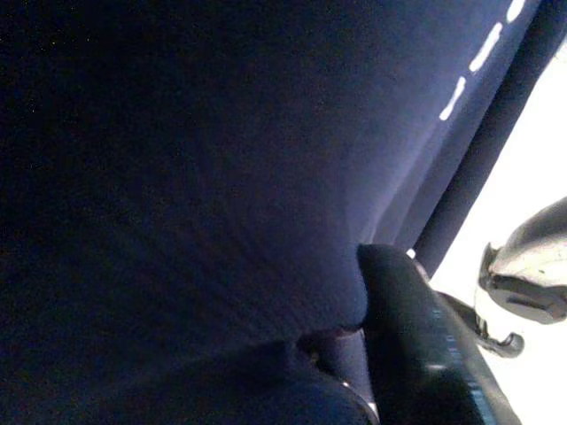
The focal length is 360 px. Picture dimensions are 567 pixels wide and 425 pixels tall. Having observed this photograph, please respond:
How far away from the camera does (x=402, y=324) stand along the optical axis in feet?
0.209

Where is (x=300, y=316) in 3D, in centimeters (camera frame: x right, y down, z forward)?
(0.2, 1.8, 6.3)

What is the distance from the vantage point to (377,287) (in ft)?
0.222

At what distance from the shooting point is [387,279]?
6.8cm

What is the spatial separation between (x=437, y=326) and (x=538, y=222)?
33.1cm

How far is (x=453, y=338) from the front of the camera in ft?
0.202

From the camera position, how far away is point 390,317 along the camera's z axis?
0.065 metres

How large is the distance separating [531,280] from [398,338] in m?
0.374

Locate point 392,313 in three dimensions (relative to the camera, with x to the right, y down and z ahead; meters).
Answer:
(0.019, 0.018, 0.065)

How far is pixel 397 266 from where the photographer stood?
71mm

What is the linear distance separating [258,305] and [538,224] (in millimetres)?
349

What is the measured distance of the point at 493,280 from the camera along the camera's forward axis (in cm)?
40.0

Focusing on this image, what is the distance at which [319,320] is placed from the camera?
6.3 centimetres

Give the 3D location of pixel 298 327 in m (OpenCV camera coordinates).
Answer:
(0.001, 0.020, 0.063)

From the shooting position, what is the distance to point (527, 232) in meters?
0.331
